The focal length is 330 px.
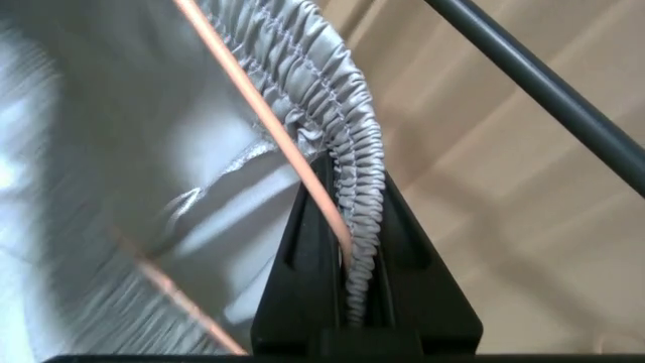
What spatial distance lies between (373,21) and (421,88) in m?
0.141

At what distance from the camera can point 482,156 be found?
0.563 metres

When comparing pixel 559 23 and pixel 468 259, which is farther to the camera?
pixel 468 259

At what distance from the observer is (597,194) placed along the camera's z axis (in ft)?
1.598

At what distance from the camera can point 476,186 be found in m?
0.592

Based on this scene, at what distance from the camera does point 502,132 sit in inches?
20.81

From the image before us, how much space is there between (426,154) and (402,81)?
0.140 meters

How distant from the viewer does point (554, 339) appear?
62.2cm

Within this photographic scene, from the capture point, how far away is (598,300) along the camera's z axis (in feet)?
1.798

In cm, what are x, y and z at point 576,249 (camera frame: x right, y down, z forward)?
(41.4, 10.8, 52.7)

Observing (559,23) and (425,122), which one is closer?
(559,23)

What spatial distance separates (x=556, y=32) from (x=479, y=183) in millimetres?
255

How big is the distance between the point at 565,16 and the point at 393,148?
0.320 meters

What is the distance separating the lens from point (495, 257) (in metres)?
0.602

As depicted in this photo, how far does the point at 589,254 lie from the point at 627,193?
113mm

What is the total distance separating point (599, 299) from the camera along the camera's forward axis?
1.791 ft

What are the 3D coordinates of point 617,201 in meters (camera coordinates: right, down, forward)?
(0.434, 0.027, 0.477)

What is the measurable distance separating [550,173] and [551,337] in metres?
0.336

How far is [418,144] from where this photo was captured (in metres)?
0.604

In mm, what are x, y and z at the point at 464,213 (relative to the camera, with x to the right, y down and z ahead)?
(272, 58, 622)
